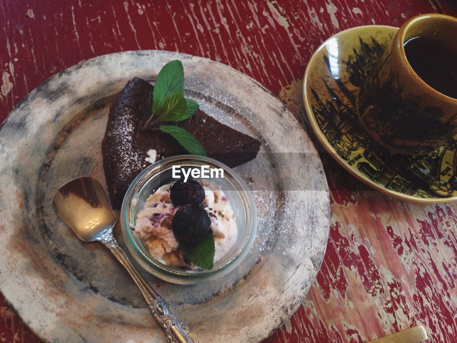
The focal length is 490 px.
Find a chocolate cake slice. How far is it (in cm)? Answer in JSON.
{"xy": [140, 142], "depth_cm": 31.5}
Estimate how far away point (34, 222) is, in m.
0.29
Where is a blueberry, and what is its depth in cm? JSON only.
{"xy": [190, 224], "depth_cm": 26.4}
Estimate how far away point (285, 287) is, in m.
0.30
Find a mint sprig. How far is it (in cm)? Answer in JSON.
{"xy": [174, 106], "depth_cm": 30.9}
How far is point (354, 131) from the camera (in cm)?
33.3
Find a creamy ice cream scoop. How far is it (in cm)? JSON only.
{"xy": [162, 229], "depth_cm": 27.5}
